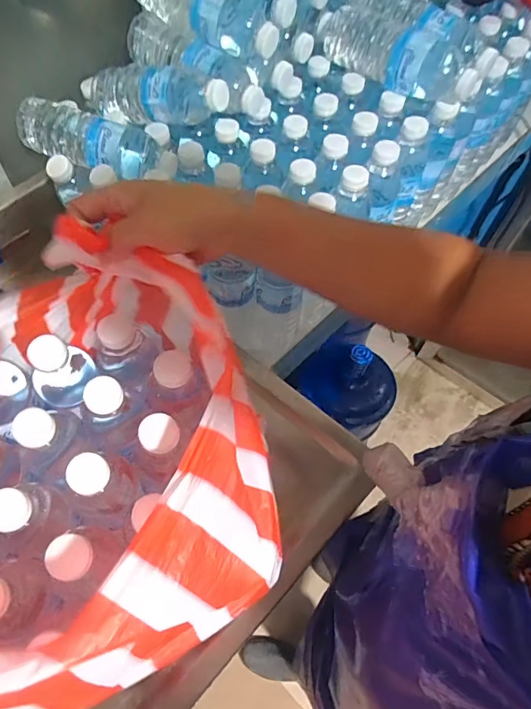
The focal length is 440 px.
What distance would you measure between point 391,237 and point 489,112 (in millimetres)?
500

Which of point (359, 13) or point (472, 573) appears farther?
point (359, 13)

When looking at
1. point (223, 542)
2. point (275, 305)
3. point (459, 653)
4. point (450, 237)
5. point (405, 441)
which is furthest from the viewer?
point (405, 441)

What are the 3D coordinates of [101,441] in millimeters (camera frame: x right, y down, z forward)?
(-160, 86, 399)

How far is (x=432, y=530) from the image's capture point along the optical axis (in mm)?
250

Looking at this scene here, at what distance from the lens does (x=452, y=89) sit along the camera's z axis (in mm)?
610

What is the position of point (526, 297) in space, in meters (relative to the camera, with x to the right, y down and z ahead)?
(0.173, -0.034, 0.320)

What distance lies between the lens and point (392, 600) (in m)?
0.27

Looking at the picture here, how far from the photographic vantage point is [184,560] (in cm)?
23.5

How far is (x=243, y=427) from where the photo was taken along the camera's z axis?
0.31m

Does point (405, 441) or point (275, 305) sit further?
point (405, 441)

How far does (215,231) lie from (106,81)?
440 mm

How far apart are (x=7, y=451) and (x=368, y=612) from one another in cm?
32.0

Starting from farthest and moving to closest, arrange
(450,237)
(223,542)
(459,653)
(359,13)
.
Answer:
(359,13), (450,237), (223,542), (459,653)

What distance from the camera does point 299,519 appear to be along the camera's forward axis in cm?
50.4

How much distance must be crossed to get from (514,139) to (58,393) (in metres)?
0.98

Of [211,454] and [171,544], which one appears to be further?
[211,454]

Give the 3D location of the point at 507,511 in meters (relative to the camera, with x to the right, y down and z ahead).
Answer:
(0.133, 0.091, 0.248)

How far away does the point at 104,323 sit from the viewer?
36.9 cm

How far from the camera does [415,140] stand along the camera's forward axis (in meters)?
0.61

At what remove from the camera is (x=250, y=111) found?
0.60 metres

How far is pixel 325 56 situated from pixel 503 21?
287mm

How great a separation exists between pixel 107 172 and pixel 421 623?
0.55m
